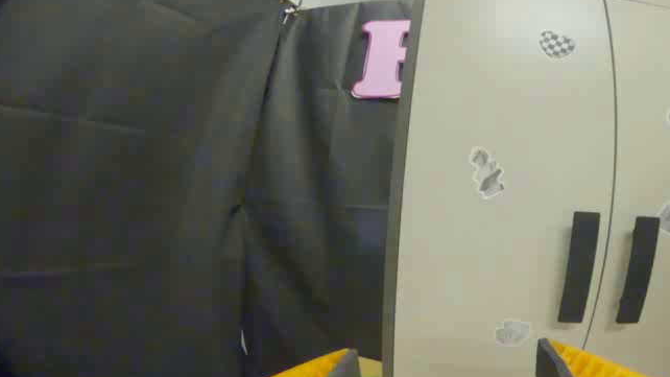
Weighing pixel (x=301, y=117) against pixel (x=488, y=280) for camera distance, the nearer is pixel (x=488, y=280).
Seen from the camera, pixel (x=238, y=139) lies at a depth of 108 cm.
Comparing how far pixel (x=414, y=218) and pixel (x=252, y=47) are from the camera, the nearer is pixel (x=414, y=218).
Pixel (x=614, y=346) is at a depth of 28 cm.
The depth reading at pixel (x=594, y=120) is 30 cm.
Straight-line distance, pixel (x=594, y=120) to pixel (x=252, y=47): 112 cm.
